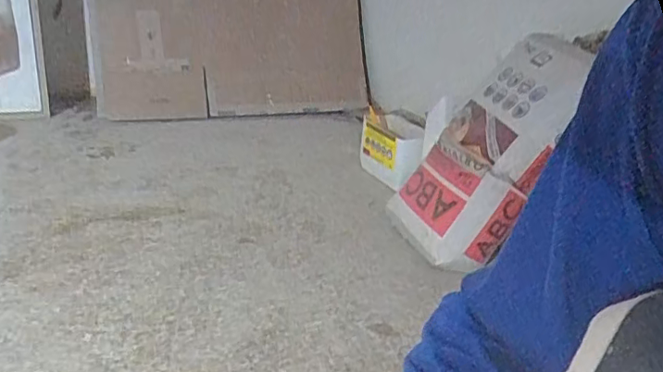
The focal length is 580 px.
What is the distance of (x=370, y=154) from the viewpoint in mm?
1509

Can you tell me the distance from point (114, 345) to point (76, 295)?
0.167 m

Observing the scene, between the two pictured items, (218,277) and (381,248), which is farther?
(381,248)

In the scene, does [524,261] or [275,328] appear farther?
[275,328]

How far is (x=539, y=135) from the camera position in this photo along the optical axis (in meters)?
1.047

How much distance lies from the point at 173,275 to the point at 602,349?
0.914 meters

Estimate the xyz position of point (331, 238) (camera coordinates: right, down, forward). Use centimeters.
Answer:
(-0.1, 11.2, 124.1)

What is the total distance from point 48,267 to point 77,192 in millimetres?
353

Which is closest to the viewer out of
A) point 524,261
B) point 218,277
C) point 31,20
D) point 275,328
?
point 524,261

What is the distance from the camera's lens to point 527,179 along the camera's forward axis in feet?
3.448

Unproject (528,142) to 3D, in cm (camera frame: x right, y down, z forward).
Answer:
(35.8, -7.8, 105.3)

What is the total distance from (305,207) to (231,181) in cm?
23.0

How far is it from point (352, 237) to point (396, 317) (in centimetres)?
31.1

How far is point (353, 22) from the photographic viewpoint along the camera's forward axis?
7.096ft

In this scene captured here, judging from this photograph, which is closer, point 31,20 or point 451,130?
point 451,130

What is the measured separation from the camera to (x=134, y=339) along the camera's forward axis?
0.881m

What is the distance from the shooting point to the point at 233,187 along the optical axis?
1459 mm

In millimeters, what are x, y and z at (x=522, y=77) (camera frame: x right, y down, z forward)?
(367, -209, 1110)

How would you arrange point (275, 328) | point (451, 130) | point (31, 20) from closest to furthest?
point (275, 328)
point (451, 130)
point (31, 20)

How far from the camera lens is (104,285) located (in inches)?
39.96

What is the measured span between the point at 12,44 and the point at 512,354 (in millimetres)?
2146

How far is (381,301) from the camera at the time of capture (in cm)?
101.9

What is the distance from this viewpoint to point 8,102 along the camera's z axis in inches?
80.17
